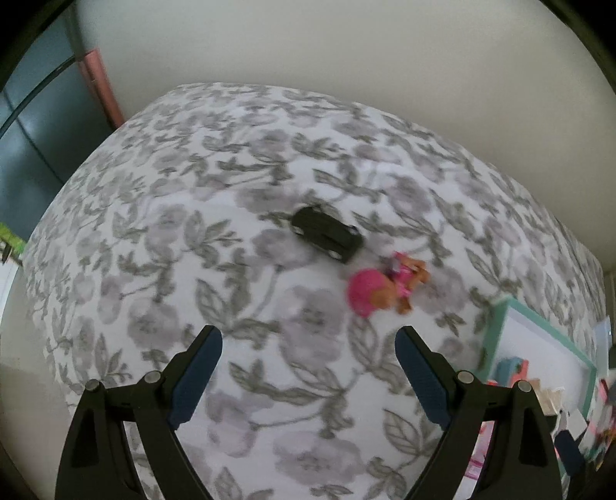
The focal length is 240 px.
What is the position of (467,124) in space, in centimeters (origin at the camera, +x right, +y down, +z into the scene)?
(29.4, -25.8, 30.2)

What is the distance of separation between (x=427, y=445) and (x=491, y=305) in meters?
0.16

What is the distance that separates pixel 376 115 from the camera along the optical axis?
1.145 ft

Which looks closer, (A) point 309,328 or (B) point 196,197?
(A) point 309,328

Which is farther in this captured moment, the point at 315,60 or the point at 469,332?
the point at 315,60

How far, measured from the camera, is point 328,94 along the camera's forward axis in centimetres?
40.5

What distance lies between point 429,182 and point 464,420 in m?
0.30

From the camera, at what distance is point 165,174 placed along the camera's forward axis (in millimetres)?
303

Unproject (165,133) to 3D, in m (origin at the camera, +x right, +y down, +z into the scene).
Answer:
(-0.288, -0.267, 0.363)

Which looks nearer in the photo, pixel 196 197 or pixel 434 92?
pixel 196 197

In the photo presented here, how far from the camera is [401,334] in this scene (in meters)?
0.10

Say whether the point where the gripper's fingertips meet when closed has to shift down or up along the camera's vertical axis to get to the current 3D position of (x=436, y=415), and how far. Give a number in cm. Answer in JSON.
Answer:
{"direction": "down", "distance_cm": 2.0}

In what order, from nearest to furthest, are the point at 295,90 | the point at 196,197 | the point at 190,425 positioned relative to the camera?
the point at 190,425, the point at 196,197, the point at 295,90

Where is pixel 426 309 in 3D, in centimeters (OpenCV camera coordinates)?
(11.7, 4.4, 20.8)

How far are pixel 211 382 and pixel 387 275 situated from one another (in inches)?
7.47

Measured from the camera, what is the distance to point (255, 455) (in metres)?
0.15

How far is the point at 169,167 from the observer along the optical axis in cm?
31.0

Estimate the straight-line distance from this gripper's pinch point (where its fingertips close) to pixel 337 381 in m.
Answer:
0.09

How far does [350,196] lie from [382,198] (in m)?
0.04

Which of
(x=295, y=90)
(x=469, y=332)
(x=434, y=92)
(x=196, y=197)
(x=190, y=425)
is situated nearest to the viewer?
(x=190, y=425)

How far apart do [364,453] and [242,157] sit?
38.1cm

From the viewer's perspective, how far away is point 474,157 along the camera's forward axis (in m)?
0.31

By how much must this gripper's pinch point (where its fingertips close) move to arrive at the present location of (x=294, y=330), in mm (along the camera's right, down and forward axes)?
(-11, 24, 74)

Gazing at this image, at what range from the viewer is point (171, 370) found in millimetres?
71

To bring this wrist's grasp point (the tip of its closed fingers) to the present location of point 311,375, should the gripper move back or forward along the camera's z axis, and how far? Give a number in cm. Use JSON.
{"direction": "forward", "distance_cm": 5.7}

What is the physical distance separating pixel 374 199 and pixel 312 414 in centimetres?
23.6

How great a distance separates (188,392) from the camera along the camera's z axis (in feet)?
0.23
